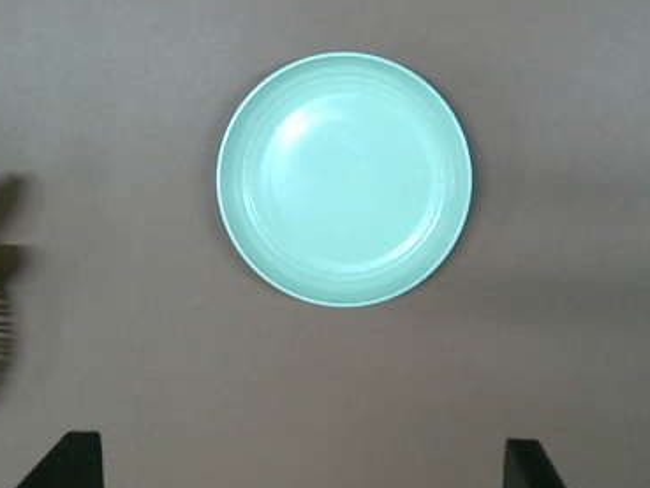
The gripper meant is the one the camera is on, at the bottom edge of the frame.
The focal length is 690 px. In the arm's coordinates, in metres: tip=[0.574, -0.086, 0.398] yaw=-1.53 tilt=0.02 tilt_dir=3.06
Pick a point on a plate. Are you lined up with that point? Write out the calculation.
Plate: pixel (344, 166)
Spot straight below the gripper: (336, 241)
Gap right in the picture: about 0.006 m
Gap up in the picture: about 0.061 m
Picture right, in the arm's axes = (cos(yaw), sin(yaw)) = (cos(-1.53), sin(-1.53)) = (0.041, -0.999)
Picture up, in the arm's axes = (-sin(yaw), cos(yaw)) = (0.999, 0.041)
Move = gap right * picture right + gap up * picture up = 0.006 * (0.041, -0.999) + 0.061 * (0.999, 0.041) = (0.061, -0.003) m
Goal = tip + move = (0.574, -0.086) + (0.061, -0.003) = (0.635, -0.089) m
Distance to move = sqrt(0.061^2 + (-0.003)^2) = 0.061 m
Lined up (within 0.02 m)? 0.061 >= 0.02, so no
